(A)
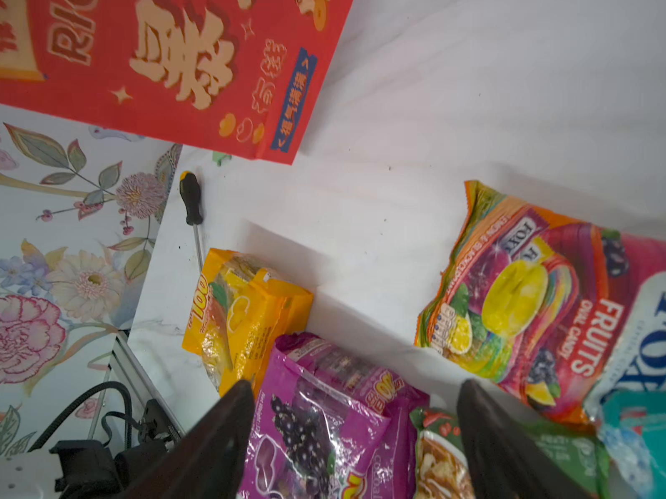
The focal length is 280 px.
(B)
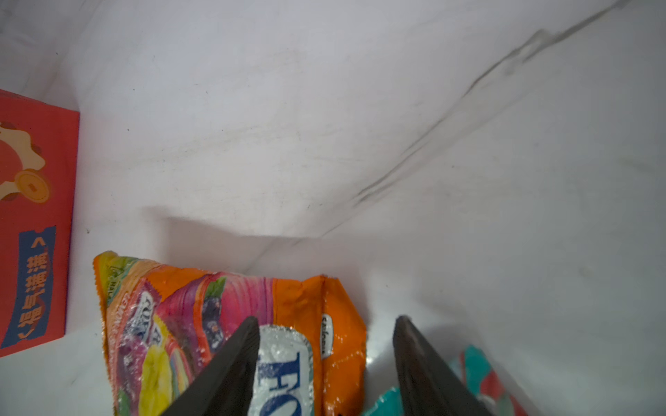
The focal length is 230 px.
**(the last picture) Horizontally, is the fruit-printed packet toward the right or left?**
Left.

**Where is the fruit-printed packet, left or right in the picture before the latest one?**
Right.

